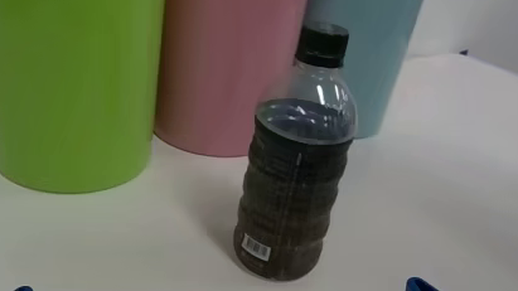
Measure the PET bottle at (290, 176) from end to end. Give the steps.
Real size ≈ 18.5 cm
Opposite edges: (260, 276), (335, 27)
Apparent size = √((335 - 260)² + (276 - 27)²) = 260 px
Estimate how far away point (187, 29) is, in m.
0.461
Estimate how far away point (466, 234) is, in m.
0.451
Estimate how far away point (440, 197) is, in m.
0.508
